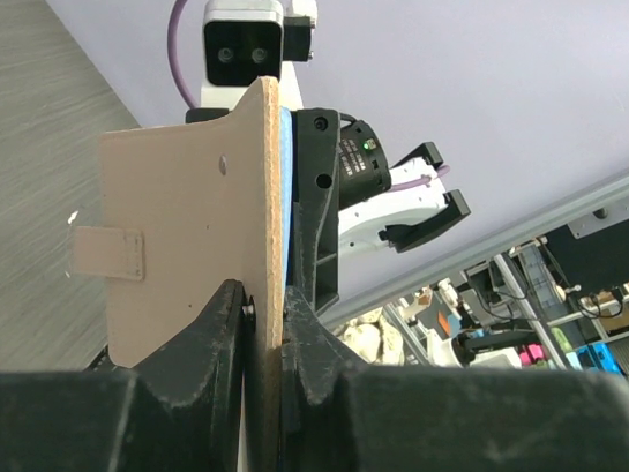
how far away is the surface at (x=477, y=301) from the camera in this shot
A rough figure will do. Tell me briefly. Close to 106 centimeters.
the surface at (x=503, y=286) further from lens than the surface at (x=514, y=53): Yes.
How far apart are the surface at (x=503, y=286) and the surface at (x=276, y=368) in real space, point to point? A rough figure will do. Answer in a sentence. They're about 103 centimeters apart.
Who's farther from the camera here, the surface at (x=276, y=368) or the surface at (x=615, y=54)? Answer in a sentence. The surface at (x=615, y=54) is further.
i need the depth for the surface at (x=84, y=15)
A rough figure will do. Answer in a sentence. I'd say 82 centimeters.
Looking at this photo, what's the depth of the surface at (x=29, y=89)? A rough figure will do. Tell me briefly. 68 centimeters from the camera.
